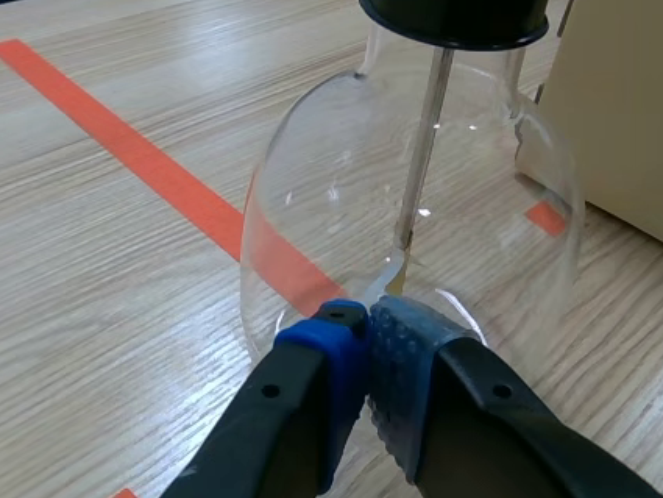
I'd like to know which is nearer the camera: the spot at pixel (234,213) or the spot at pixel (42,400). Tell me briefly. Answer: I'd say the spot at pixel (42,400).
I'd like to know which is nearer the camera: the spot at pixel (70,361) or the spot at pixel (637,77). Tell me briefly. Answer: I'd say the spot at pixel (70,361).
I'd like to know which is nearer the camera: the spot at pixel (97,200) or the spot at pixel (610,358). Tell me briefly. Answer: I'd say the spot at pixel (610,358).
Camera distance of the spot at pixel (514,99)? Tell me briefly. Answer: I'd estimate 14.2cm.
